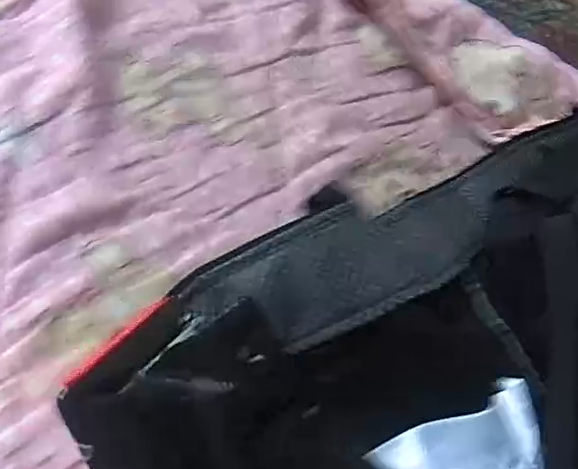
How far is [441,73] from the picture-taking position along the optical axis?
0.430 meters

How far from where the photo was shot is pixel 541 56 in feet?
1.601

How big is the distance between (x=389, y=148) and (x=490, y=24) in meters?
0.180

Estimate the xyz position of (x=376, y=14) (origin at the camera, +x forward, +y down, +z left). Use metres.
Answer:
(0.419, -0.144, -0.057)

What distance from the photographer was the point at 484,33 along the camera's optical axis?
46.6 cm

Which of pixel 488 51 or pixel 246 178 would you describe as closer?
pixel 246 178

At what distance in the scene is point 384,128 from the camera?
0.375 m

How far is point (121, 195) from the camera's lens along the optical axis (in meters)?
0.248

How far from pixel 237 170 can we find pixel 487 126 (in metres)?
0.224

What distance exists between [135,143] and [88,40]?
5.3 cm

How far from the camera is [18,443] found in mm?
180

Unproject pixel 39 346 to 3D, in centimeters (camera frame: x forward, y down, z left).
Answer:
(19.9, 3.4, 7.8)

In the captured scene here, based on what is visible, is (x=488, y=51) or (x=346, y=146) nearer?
(x=346, y=146)

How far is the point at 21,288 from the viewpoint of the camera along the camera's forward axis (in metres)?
0.206

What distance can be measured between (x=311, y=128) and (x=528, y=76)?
22.8 centimetres

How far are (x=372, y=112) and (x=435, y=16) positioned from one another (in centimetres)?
11.4

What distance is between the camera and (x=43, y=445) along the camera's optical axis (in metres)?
0.184

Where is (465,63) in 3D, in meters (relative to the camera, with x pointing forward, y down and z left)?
(0.449, -0.123, -0.122)

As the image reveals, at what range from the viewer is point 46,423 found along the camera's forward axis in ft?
0.617
